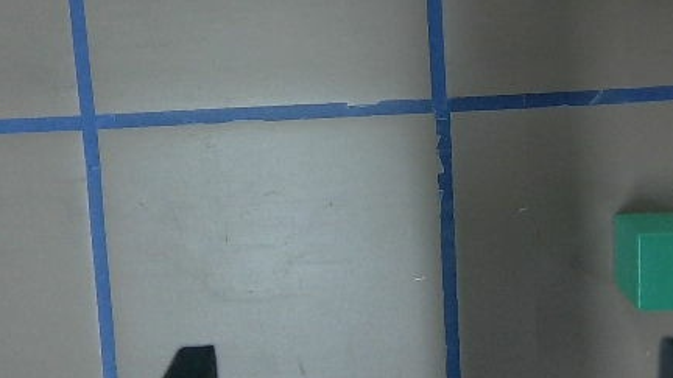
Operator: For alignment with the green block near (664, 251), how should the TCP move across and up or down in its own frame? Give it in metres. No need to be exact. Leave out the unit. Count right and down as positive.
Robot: 0.16, 0.07
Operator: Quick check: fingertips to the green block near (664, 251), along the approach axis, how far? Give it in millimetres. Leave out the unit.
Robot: 274
